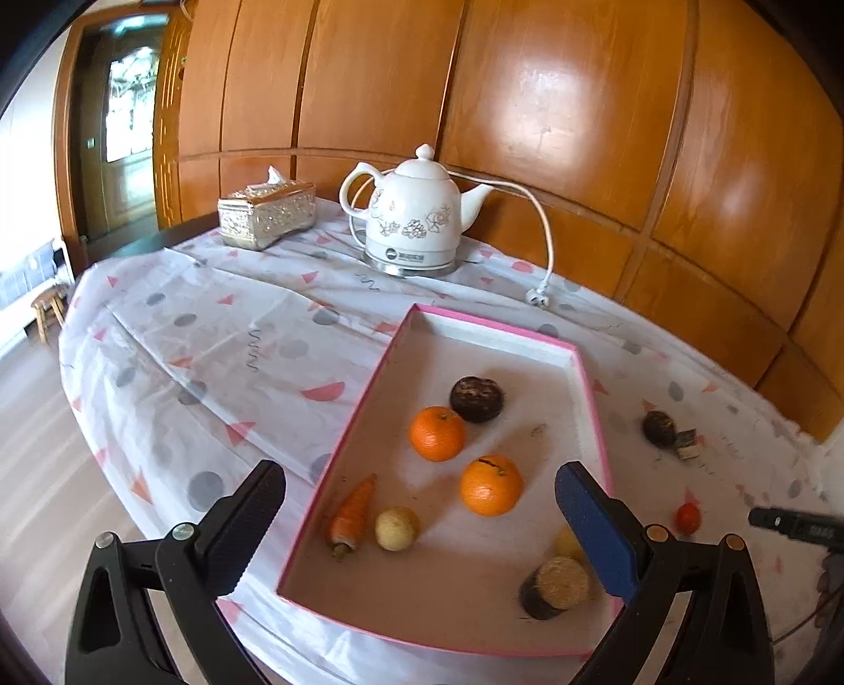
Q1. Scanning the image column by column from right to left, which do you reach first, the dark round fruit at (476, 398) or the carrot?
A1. The dark round fruit.

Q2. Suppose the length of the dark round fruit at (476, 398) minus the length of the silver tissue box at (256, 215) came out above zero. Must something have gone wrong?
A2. Yes.

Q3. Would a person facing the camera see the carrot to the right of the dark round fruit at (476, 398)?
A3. Yes.

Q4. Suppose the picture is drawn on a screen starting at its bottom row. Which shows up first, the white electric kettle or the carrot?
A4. The carrot.

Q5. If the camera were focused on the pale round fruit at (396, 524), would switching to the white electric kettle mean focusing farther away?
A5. Yes.

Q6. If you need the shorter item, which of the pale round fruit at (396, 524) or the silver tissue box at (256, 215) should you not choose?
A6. The silver tissue box.

